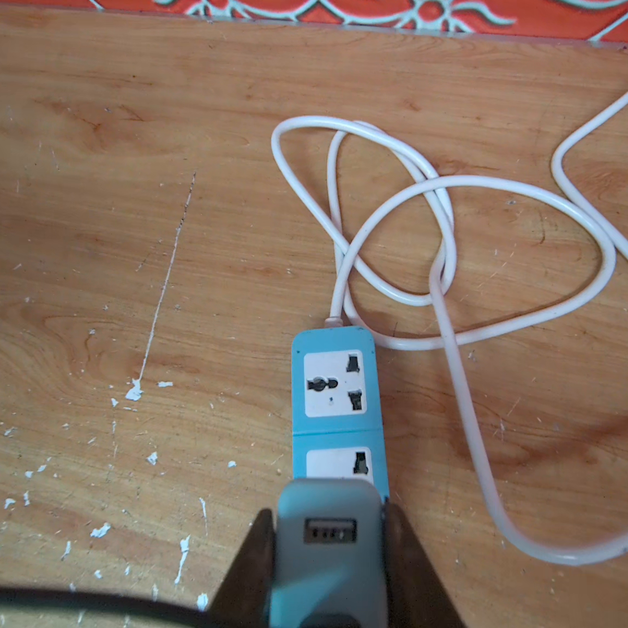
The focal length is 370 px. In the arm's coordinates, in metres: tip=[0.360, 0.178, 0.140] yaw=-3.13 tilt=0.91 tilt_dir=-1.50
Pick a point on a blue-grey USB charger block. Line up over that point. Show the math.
Blue-grey USB charger block: at (331, 544)
Going straight down, the gripper lands at: (333, 528)
Gap right in the picture ≈ 0.001 m
Gap up in the picture ≈ -0.002 m
Picture right, in the arm's axes = (cos(yaw), sin(yaw)) = (cos(-3.13), sin(-3.13)) = (-1.000, -0.012)
Picture up, in the arm's axes = (-sin(yaw), cos(yaw)) = (0.012, -1.000)
Move = gap right * picture right + gap up * picture up = 0.001 * (-1.000, -0.012) + (-0.002) * (0.012, -1.000) = (-0.001, 0.002) m
New position = tip + move = (0.360, 0.178) + (-0.001, 0.002) = (0.359, 0.180) m
Length of the move = sqrt((-0.001)^2 + 0.002^2) = 0.002 m
Lined up already (within 0.02 m)? 0.002 < 0.02, so yes
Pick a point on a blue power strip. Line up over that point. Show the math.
Blue power strip: at (336, 386)
Going straight down, the gripper lands at: (333, 528)
Gap right in the picture ≈ -0.004 m
Gap up in the picture ≈ 0.061 m
Picture right, in the arm's axes = (cos(yaw), sin(yaw)) = (cos(-3.13), sin(-3.13)) = (-1.000, -0.012)
Picture up, in the arm's axes = (-sin(yaw), cos(yaw)) = (0.012, -1.000)
Move = gap right * picture right + gap up * picture up = -0.004 * (-1.000, -0.012) + 0.061 * (0.012, -1.000) = (0.005, -0.061) m
New position = tip + move = (0.360, 0.178) + (0.005, -0.061) = (0.365, 0.117) m
Length of the move = sqrt(0.005^2 + (-0.061)^2) = 0.061 m
Lined up already (within 0.02 m)? 0.061 >= 0.02, so no
